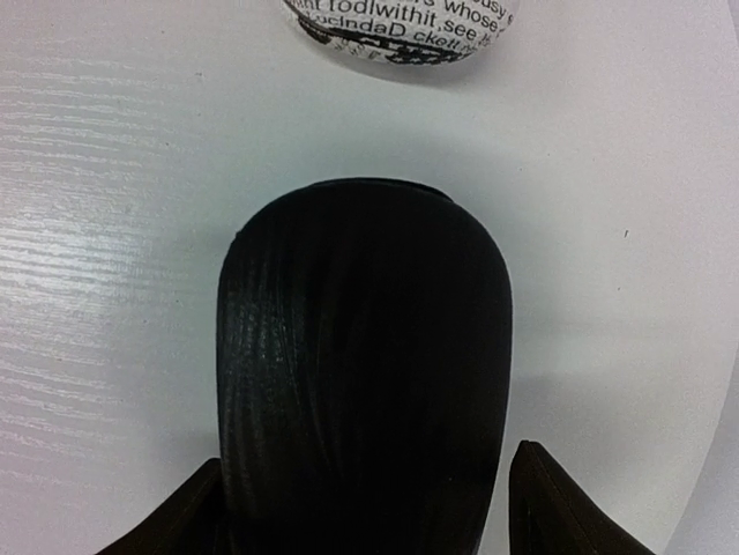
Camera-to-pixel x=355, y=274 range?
Approx. 7.4 centimetres
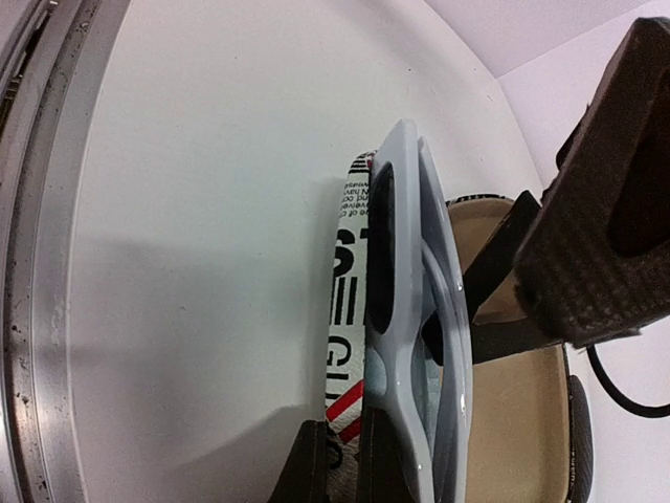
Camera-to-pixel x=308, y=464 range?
Approx. 6.8 centimetres
